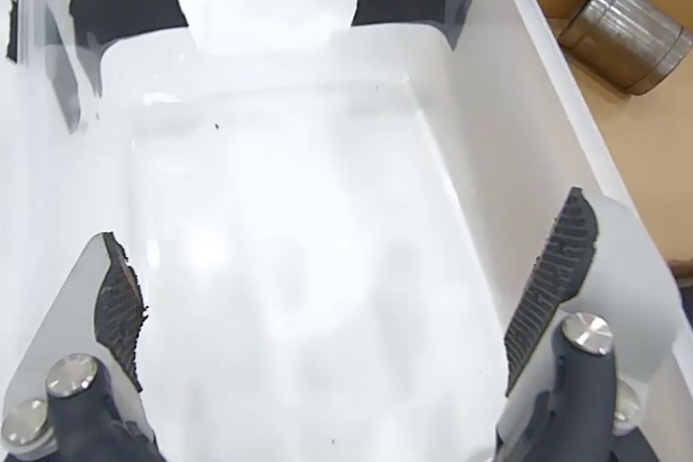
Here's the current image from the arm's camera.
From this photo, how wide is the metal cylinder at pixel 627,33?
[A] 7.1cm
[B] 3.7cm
[A]
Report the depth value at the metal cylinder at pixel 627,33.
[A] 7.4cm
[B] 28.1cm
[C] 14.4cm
[B]
